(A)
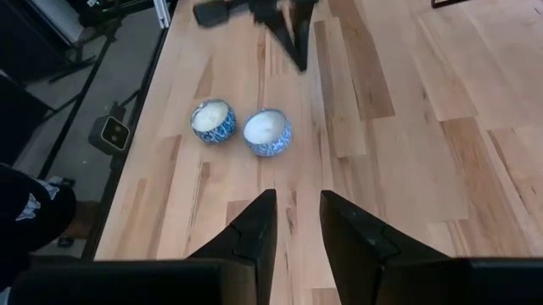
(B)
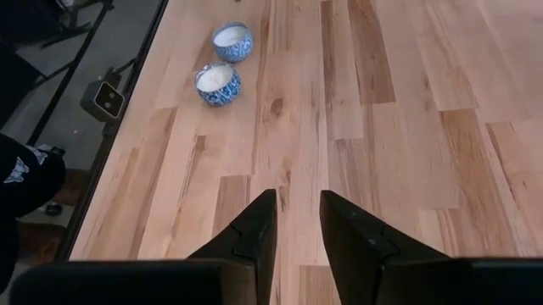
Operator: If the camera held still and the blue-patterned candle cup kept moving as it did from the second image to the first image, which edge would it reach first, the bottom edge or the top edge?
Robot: The bottom edge
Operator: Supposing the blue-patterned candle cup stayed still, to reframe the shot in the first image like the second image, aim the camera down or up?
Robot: Down
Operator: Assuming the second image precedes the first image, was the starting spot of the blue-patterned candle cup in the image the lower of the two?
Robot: No
